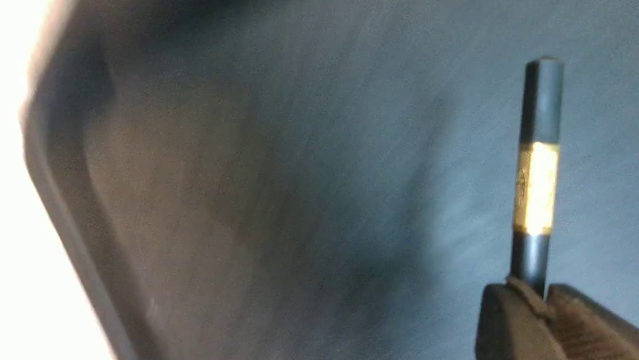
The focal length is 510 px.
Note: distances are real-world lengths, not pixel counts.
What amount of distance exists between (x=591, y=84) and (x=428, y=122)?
0.056 meters

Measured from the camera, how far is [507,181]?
0.555 feet

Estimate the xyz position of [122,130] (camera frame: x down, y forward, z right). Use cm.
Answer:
(-1.7, 17.4, -6.6)

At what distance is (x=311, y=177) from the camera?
0.172 meters

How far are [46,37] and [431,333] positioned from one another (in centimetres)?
16.3

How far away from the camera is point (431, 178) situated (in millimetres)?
170

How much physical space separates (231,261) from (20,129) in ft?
0.274

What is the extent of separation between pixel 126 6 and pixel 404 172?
0.353 ft

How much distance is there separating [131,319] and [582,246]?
15.5cm

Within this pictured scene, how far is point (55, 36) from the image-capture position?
0.175 meters

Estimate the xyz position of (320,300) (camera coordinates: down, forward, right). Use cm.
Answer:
(4.1, 17.2, 0.0)

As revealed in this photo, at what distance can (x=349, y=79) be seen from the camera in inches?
6.74

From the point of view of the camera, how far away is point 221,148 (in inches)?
6.82

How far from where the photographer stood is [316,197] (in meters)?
0.172

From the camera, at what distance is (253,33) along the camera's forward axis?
172 millimetres

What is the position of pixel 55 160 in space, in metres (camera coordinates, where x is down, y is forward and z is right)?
(-0.006, 0.175, -0.088)

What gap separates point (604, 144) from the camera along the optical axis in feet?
0.550

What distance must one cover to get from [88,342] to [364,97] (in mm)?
125
